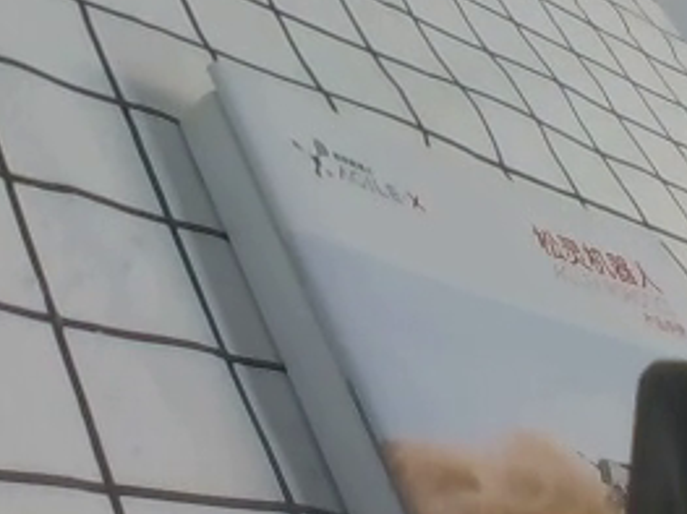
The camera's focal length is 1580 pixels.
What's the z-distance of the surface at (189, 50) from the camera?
Approximately 43 centimetres
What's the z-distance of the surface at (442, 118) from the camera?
Approximately 53 centimetres
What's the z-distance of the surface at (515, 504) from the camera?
Approximately 35 centimetres
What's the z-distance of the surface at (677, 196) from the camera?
Approximately 66 centimetres
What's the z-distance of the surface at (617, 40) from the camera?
Approximately 77 centimetres
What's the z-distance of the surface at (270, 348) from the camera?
Approximately 36 centimetres
